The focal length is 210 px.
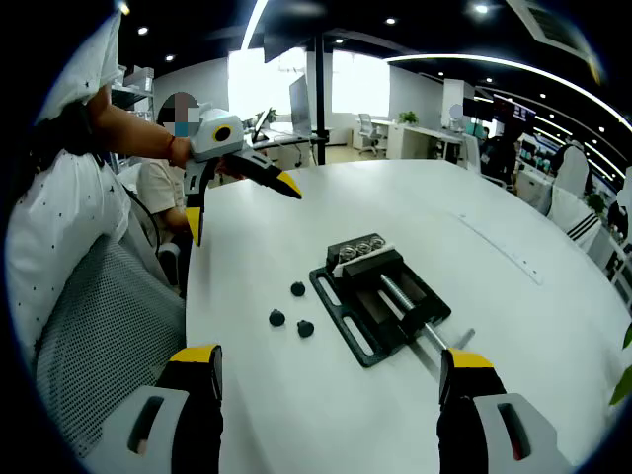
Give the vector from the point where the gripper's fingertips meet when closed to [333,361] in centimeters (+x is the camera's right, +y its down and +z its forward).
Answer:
(0.5, 5.4, 6.9)

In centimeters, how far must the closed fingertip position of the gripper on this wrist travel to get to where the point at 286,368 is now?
9.6

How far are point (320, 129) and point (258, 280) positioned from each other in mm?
789

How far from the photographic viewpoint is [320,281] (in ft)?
0.931

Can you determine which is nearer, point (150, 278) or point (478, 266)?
point (150, 278)

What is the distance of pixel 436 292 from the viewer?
0.262 m

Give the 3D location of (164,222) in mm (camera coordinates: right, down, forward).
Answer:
(-621, -103, 634)

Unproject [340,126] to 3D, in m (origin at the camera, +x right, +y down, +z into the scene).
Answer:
(0.340, -2.722, 4.094)

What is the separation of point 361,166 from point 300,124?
323mm

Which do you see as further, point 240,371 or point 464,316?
point 464,316

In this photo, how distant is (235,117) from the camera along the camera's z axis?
0.225 meters

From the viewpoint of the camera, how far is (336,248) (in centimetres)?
27.4

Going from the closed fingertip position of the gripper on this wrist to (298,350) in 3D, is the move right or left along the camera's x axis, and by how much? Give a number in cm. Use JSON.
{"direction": "left", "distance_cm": 3.2}

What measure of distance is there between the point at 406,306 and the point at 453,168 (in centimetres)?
94.9

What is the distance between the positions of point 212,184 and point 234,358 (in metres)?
3.284

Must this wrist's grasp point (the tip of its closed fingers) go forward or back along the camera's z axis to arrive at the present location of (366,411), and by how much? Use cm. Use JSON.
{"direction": "forward", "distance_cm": 2.4}

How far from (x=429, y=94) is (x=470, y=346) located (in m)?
6.220

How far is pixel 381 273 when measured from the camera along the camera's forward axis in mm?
251

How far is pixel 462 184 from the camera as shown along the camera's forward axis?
2.148 ft

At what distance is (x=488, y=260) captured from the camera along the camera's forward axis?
313mm

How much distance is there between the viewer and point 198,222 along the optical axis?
23.4cm

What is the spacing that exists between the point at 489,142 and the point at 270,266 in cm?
235.1

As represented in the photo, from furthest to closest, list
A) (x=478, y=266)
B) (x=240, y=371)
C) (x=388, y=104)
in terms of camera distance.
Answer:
(x=388, y=104) → (x=478, y=266) → (x=240, y=371)

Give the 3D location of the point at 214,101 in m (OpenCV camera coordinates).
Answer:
(-2.170, -2.920, 2.940)

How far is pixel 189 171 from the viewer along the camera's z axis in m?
0.240

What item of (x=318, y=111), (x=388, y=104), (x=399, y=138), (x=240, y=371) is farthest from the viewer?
(x=388, y=104)

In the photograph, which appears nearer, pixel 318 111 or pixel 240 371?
pixel 240 371
